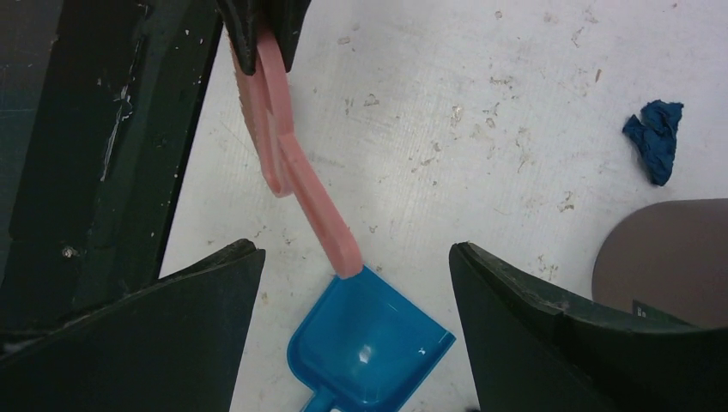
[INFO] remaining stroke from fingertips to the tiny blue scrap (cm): 19
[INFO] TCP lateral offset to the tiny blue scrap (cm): right by 27
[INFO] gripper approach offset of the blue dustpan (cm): 4
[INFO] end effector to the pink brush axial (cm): 4
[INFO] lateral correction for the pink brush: left
